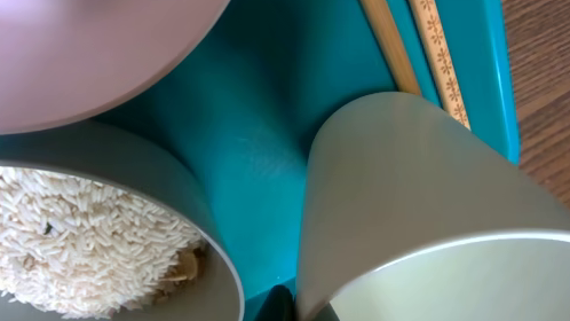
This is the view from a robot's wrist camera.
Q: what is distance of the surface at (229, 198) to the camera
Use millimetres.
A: Around 158 mm.
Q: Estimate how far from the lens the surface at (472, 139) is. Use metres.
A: Around 0.109 m.
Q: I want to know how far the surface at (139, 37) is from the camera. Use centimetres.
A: Around 8.8 cm.
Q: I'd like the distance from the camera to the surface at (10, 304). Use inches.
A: Around 6.1 in.
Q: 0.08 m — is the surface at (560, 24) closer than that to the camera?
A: No.
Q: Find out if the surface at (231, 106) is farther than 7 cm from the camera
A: Yes.
